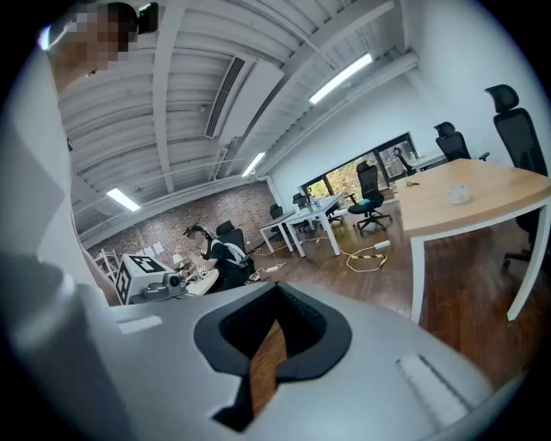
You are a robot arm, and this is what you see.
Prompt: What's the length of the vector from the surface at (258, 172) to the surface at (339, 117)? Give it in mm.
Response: 2985mm

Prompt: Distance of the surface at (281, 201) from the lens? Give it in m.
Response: 5.137m

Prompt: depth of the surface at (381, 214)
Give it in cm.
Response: 196.3cm

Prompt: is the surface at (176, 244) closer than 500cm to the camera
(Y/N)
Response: Y

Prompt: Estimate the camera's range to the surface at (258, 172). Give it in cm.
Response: 436.9cm

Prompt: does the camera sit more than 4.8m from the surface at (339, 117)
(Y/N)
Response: N

